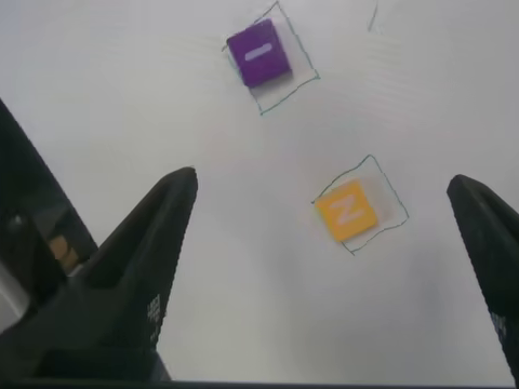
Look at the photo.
From this photo, how wide is the square at pixel (348, 215)?
A) 16 millimetres
B) 30 millimetres

B)

At what distance from the camera does the square at pixel (348, 215) appear?
A) 130 millimetres
B) 225 millimetres
C) 43 millimetres
D) 75 millimetres

B)

